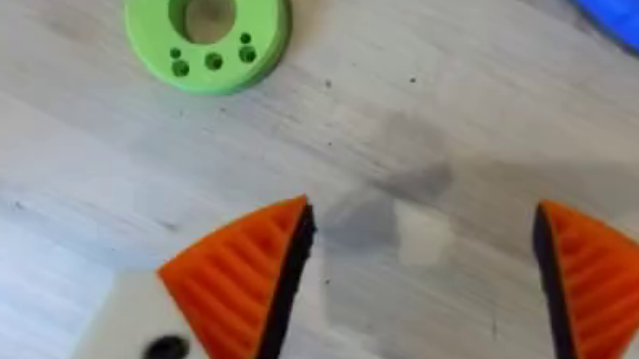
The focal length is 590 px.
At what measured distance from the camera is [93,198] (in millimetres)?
375

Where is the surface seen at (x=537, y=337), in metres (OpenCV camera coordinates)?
(0.130, 0.094, 0.336)

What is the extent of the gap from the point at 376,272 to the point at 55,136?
0.678 ft

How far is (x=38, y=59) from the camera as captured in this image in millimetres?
381

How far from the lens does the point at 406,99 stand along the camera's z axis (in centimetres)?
34.9

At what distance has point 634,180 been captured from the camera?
32.9 centimetres

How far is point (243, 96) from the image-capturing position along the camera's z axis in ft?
1.19

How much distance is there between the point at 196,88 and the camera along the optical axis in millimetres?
347

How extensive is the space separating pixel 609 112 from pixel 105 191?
302 millimetres

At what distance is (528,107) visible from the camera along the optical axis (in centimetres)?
33.9

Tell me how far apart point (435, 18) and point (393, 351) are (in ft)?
0.66

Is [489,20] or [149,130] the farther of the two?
[149,130]

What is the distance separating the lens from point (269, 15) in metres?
0.34

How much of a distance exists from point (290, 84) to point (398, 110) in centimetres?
6.6

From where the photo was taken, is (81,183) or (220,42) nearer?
(220,42)

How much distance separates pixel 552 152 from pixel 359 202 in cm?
11.8

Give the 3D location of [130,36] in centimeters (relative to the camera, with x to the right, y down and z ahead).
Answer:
(-10.4, -7.9, 35.3)

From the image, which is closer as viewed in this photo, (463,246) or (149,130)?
(463,246)

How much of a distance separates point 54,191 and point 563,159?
30.4 centimetres

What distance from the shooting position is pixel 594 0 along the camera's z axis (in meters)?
0.30

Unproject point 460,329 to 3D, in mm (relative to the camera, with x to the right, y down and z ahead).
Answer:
(84, 90, 343)
